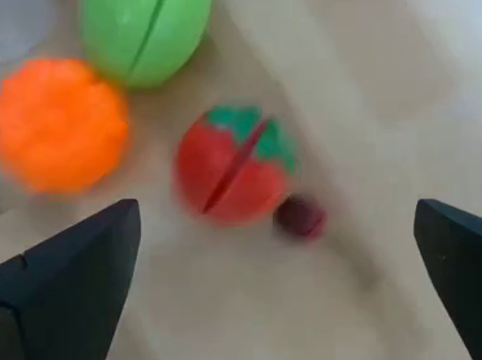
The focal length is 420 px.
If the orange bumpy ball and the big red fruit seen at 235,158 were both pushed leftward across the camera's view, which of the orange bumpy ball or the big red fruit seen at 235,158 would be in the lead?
the orange bumpy ball
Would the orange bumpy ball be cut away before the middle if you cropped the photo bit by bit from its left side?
yes
